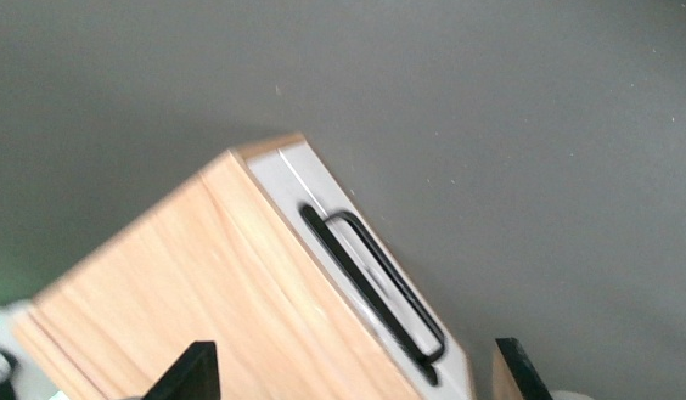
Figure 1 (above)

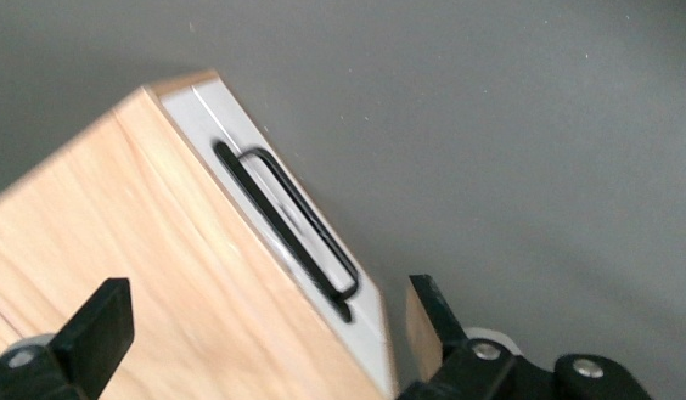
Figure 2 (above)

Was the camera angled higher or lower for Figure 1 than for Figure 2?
higher
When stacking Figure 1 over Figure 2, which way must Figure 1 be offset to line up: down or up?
up
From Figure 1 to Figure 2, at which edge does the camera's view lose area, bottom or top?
top
